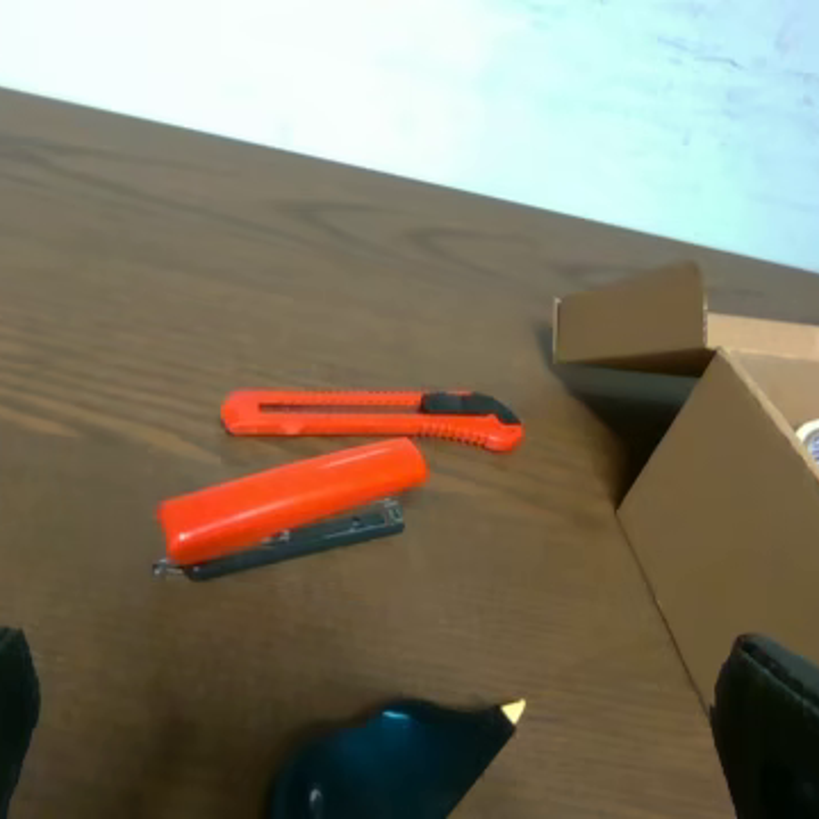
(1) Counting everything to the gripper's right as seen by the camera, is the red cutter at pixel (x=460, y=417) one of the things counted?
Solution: yes
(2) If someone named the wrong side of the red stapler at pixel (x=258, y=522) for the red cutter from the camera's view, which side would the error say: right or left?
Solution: left
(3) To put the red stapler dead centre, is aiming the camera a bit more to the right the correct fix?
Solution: no
